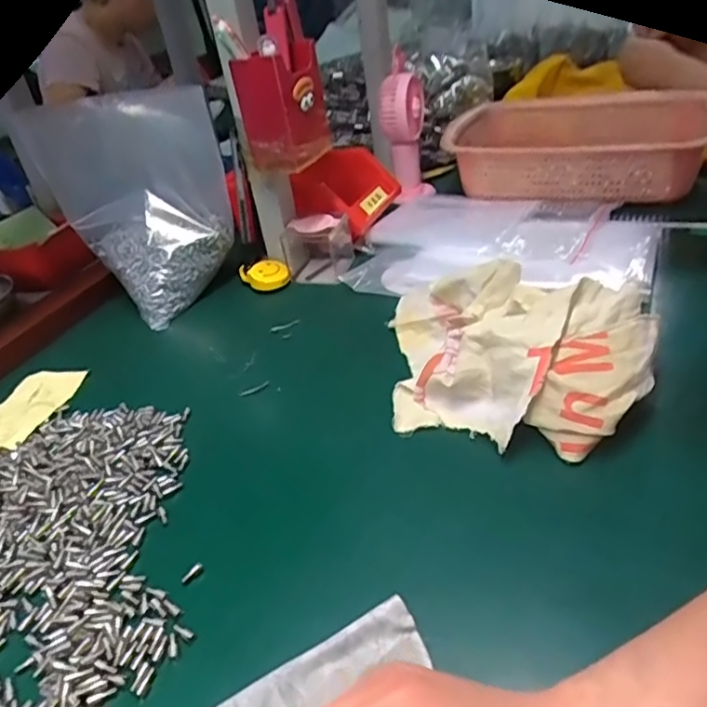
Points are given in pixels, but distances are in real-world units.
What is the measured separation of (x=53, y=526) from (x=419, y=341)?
30.3 centimetres

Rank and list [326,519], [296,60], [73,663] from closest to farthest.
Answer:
[73,663], [326,519], [296,60]

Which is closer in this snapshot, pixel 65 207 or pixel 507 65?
pixel 65 207

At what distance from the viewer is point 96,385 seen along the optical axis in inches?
21.40

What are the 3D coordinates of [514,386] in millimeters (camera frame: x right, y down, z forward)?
(105, 21, 399)

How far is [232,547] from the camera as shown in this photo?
37.4cm

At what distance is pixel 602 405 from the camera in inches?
14.73

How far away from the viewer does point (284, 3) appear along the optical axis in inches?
22.26

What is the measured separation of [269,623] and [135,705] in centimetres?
7.3

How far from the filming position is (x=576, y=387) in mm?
380

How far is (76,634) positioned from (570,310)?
0.35 meters

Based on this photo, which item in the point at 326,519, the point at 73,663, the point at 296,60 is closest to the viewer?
the point at 73,663

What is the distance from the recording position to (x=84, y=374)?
0.56 m

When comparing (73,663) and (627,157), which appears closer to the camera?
(73,663)

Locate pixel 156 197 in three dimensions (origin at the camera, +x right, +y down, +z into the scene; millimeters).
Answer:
(-199, -157, 622)

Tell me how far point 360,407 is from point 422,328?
0.332 ft

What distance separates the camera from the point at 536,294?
436 millimetres

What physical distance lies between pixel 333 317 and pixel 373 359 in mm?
98

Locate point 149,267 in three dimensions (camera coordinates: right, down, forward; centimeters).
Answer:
(-20.6, -8.7, 62.0)

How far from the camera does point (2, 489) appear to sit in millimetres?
428

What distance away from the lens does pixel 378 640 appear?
0.30 meters

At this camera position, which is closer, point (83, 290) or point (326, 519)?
point (326, 519)

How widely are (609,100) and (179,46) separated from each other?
2.095 ft
